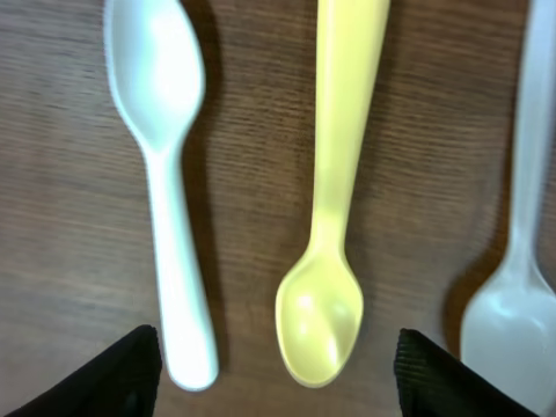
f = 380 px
Input: Does moving the yellow spoon located at <320, 295> leftward, as the camera sees it, eat into the gap between it and the white spoon located at <153, 50>?
Output: Yes
Input: Working right-to-left across the frame, which of the white spoon located at <153, 50> and the yellow spoon located at <320, 295> gets handled last, the yellow spoon located at <320, 295> or the white spoon located at <153, 50>?
Output: The white spoon
Input: In top-left-origin pixel coordinates, would checking whether the y of the yellow spoon located at <320, 295> is below the y of the white spoon located at <153, 50> numerically return true?
Output: No
Input: With a gradient filter shading the upper part of the frame, which of the yellow spoon located at <320, 295> or the white spoon located at <153, 50> receives heavier shading?
Output: The white spoon
